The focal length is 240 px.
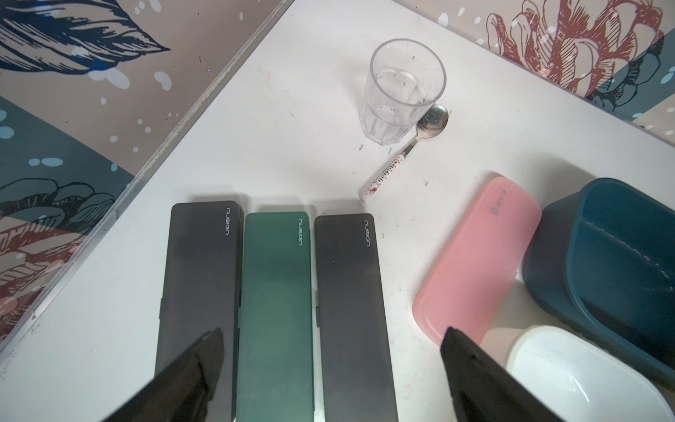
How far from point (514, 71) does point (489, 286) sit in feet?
1.123

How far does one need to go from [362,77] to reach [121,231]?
1.180 feet

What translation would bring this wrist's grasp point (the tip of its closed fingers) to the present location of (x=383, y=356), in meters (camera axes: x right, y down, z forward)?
(0.049, 0.088, 0.137)

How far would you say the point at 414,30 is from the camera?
39.3 cm

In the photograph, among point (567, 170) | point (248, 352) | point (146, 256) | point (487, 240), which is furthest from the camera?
point (567, 170)

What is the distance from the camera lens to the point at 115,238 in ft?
0.850

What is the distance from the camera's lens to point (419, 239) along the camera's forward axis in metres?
0.297

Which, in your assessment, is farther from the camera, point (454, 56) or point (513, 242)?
point (454, 56)

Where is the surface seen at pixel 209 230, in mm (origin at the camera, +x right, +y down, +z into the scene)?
(-129, 23, 246)

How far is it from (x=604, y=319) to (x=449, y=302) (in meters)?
0.204

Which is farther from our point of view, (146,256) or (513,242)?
(513,242)

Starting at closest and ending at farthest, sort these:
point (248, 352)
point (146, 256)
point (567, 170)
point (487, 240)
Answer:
point (248, 352) < point (146, 256) < point (487, 240) < point (567, 170)

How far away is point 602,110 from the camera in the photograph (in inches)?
15.32

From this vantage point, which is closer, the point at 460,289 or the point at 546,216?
the point at 460,289

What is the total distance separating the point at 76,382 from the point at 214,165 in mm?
235

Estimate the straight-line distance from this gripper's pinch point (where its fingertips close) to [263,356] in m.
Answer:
0.162

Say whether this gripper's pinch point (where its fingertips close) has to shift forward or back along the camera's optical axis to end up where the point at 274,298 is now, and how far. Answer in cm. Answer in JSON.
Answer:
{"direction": "forward", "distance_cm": 14.0}

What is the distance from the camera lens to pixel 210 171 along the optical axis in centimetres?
29.1

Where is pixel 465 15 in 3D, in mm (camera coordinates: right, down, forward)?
(230, -311, 411)

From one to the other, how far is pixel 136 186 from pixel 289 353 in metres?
0.294

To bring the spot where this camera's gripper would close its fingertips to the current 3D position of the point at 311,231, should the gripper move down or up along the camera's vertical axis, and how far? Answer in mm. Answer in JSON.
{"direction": "up", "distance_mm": 22}

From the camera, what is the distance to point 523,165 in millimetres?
343

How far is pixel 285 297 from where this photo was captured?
23.7cm

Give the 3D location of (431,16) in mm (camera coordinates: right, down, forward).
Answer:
(180, -324, 433)

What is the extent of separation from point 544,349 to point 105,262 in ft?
1.577

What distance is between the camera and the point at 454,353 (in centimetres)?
8.9

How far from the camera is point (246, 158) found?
30.1 centimetres
